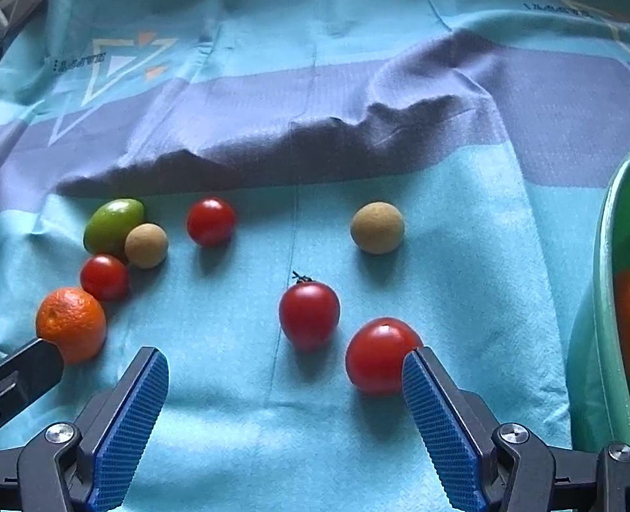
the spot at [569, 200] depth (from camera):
8 inches
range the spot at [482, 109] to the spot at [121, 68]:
16 inches
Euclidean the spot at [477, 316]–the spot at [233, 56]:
13 inches
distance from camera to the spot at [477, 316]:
6 inches
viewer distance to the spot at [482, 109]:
8 inches
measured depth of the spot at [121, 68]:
16 inches
